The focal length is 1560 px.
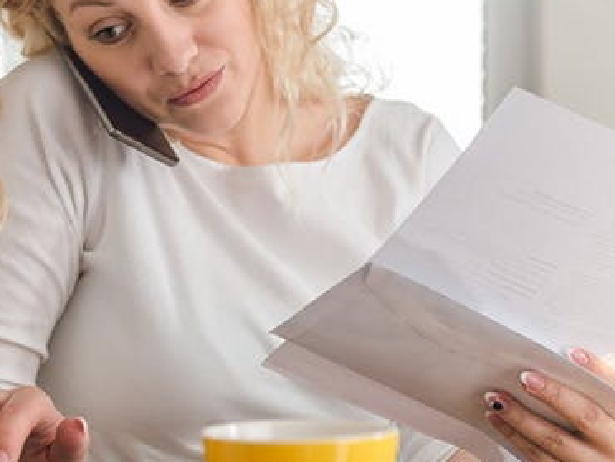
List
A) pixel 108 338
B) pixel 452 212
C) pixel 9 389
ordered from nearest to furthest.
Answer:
pixel 452 212, pixel 9 389, pixel 108 338

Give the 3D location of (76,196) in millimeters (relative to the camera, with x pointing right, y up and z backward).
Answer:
(-191, 29, -1349)

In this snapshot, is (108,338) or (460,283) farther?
(108,338)

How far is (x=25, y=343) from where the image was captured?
1263 mm

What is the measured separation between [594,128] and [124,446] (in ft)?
1.92

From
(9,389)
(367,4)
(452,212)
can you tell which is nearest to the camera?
(452,212)

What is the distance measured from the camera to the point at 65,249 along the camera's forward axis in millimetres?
1329

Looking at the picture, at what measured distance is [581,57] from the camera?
4.73 m

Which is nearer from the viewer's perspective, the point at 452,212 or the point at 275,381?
the point at 452,212

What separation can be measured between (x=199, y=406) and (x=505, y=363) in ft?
1.34

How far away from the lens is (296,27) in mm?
1443

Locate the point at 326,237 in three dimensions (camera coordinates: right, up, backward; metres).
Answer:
(0.02, -0.01, -1.40)

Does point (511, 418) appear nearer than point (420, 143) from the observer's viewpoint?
Yes

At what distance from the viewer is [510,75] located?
15.8 feet

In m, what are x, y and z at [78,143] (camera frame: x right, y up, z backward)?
(-0.19, 0.07, -1.35)

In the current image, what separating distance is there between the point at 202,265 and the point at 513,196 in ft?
1.61

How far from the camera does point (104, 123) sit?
4.38 feet

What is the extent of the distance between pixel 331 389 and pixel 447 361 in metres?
0.09

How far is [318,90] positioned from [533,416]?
0.52 m

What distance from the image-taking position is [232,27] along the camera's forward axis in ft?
4.46

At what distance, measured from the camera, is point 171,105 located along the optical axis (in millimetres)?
1357

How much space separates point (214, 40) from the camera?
1.35 metres

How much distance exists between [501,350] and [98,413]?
48 cm
